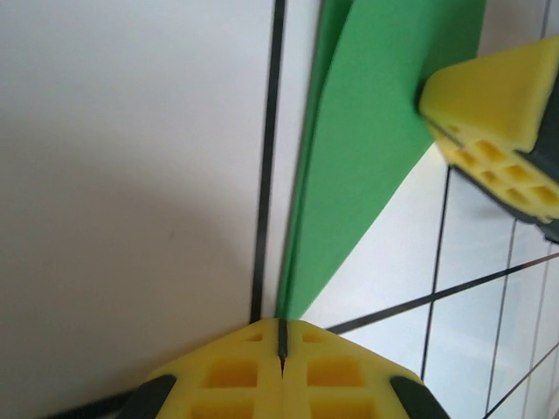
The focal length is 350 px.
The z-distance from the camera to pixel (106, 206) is 6.4 cm.
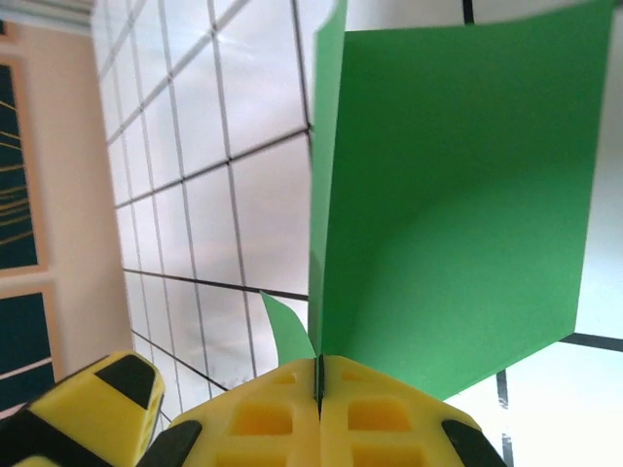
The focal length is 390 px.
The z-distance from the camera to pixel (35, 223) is 58.7 cm.
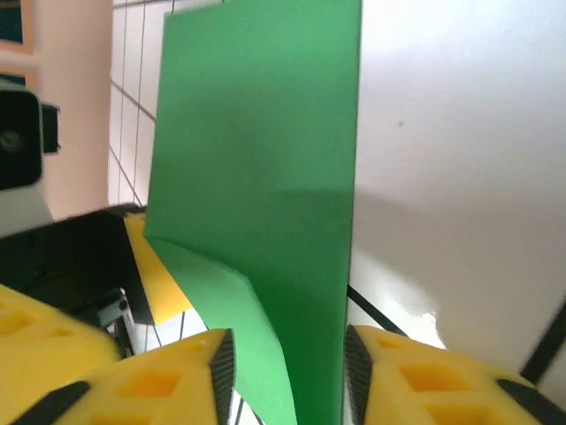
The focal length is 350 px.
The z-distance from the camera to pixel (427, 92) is 9.3 cm.
